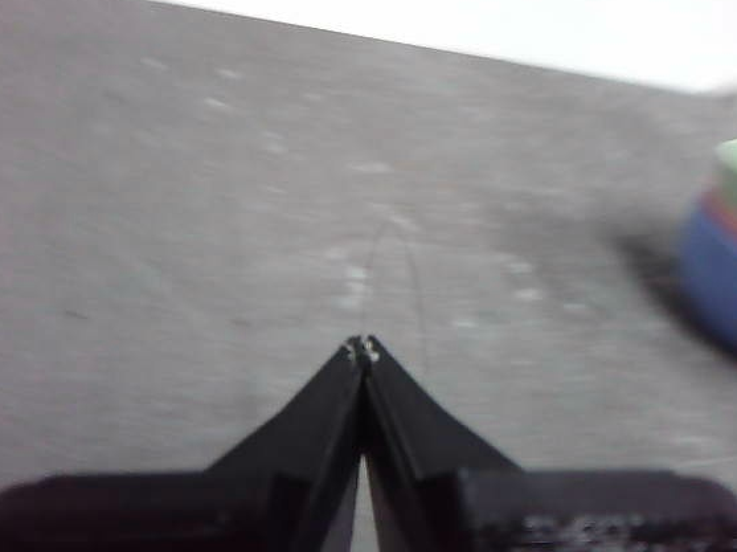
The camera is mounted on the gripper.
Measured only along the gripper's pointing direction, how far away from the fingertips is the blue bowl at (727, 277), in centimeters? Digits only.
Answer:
22.2
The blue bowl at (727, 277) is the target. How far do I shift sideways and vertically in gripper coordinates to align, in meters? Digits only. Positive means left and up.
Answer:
-0.223, -0.082
